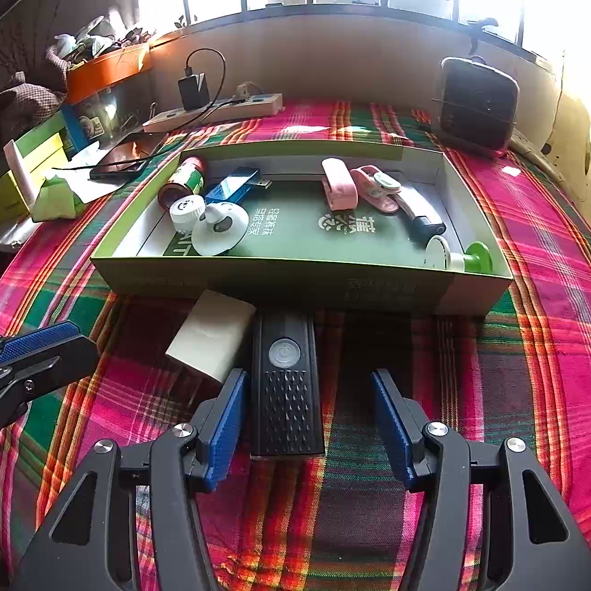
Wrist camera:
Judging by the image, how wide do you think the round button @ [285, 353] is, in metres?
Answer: 0.013 metres
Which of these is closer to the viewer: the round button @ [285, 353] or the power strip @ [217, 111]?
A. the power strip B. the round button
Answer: B
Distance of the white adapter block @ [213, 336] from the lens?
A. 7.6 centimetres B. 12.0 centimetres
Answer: B
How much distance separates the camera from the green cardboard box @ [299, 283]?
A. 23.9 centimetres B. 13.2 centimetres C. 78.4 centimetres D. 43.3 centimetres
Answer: B
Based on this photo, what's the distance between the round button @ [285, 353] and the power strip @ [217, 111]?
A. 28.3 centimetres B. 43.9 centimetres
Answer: B
